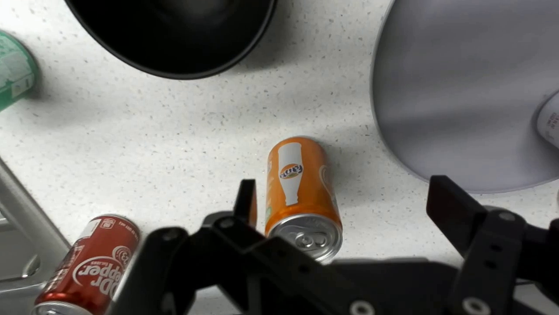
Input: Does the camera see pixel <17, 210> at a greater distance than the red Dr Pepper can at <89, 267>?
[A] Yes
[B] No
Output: A
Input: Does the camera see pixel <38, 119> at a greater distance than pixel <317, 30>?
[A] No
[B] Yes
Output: B
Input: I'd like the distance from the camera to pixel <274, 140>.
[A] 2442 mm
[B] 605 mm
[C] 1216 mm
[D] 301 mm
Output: D
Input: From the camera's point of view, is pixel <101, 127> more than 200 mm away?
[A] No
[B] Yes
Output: B
